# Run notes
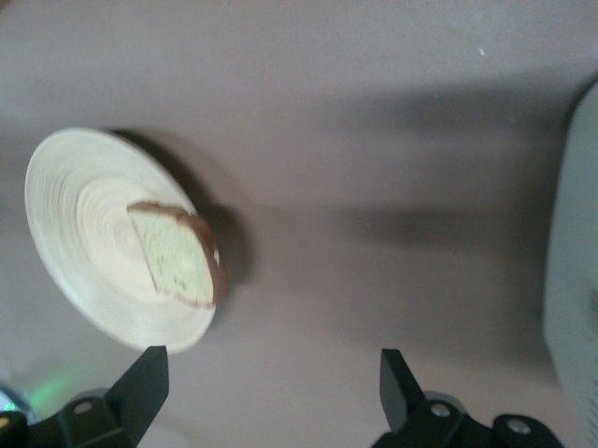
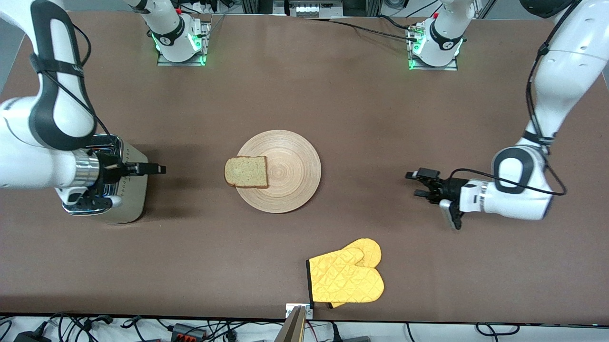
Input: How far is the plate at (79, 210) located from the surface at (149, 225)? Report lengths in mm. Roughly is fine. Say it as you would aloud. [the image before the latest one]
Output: one hundred fifty-two millimetres
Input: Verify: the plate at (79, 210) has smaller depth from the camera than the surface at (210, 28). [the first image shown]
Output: no
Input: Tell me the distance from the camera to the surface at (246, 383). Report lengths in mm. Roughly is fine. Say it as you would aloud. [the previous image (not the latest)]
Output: five hundred eleven millimetres
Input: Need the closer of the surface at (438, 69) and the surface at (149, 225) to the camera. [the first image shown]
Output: the surface at (438, 69)
